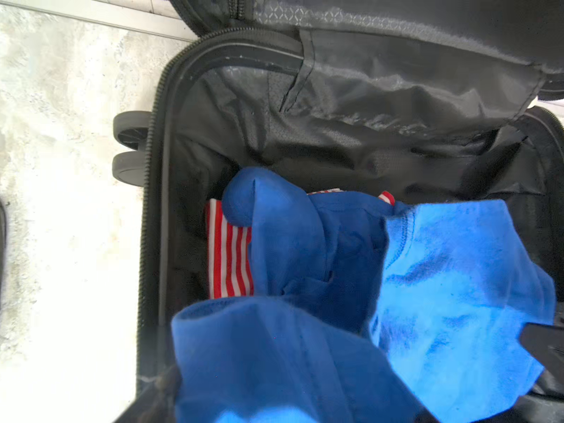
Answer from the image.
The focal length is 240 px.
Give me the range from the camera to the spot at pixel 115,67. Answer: approx. 225 millimeters
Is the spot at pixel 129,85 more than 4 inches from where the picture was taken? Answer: yes
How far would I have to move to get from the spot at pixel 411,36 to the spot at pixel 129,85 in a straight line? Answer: approx. 239 millimeters
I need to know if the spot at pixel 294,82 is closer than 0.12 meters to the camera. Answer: no
